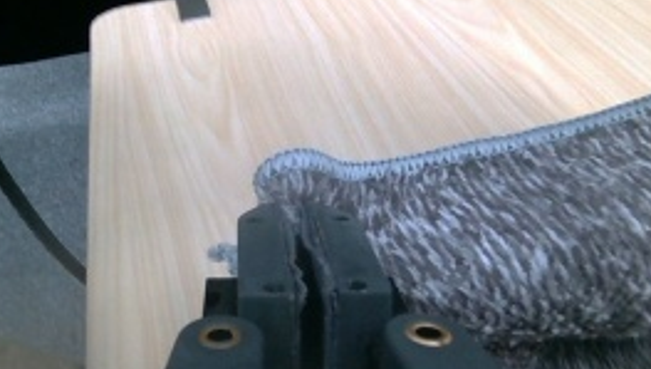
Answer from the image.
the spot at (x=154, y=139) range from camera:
11.0 inches
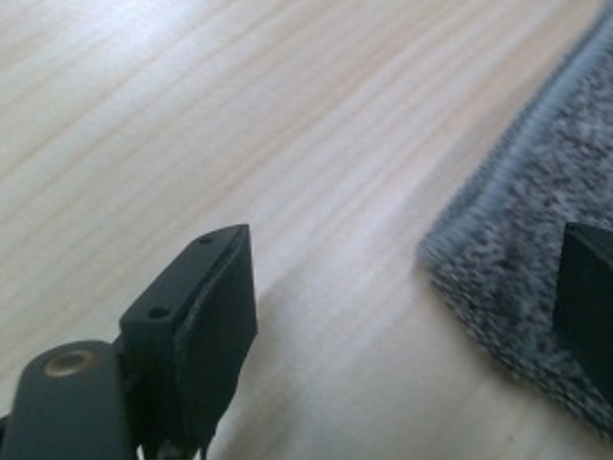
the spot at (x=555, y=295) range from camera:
3.8 inches
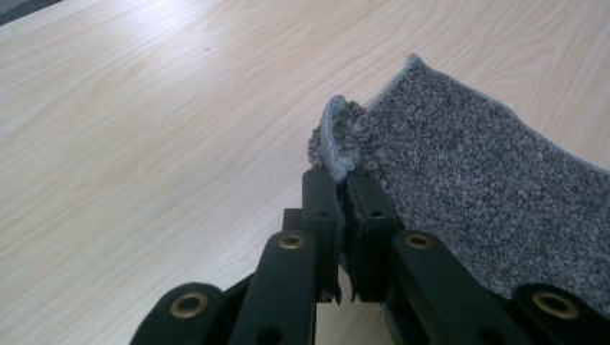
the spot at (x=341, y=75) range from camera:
11.4 inches
